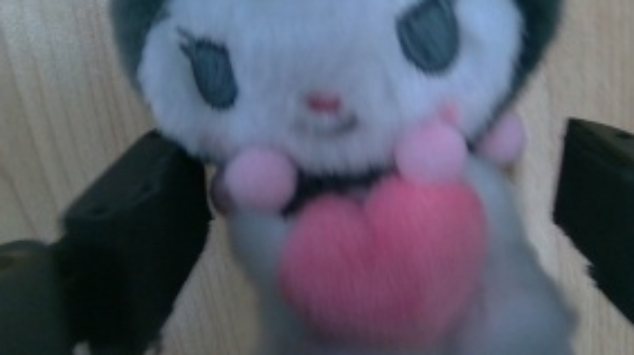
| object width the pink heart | 0.025 m |
